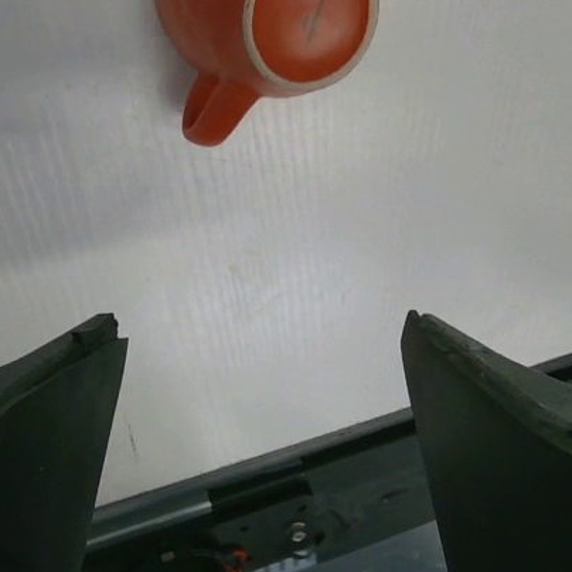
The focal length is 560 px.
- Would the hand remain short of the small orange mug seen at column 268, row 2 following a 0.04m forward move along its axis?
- Yes
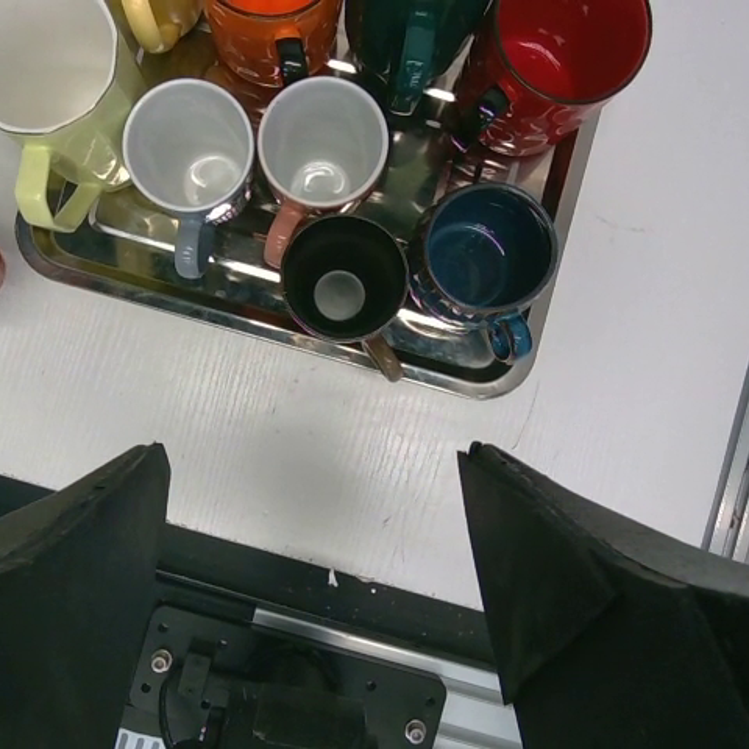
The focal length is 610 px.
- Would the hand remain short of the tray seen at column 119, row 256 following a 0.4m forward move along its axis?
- No
